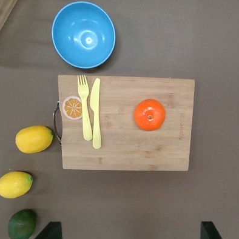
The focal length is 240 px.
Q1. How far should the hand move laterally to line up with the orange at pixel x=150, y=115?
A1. 1.8 cm to the right

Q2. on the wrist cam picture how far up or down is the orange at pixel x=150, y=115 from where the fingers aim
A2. 8.0 cm up

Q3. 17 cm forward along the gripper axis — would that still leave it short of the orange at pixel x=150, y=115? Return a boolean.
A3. True

